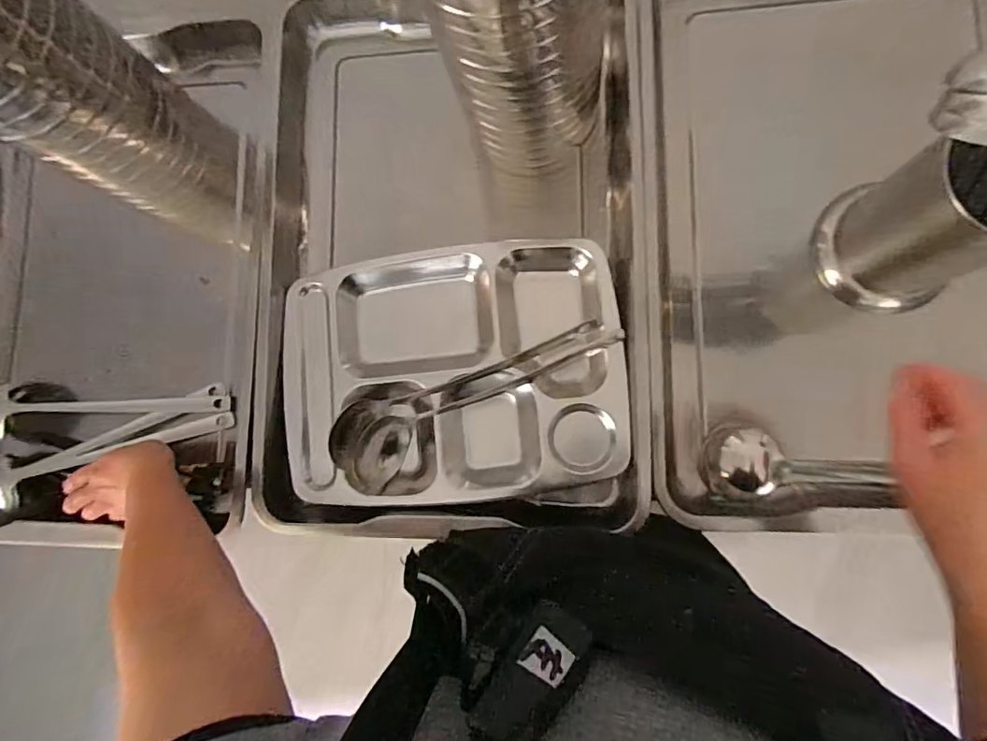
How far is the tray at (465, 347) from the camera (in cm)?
54.0
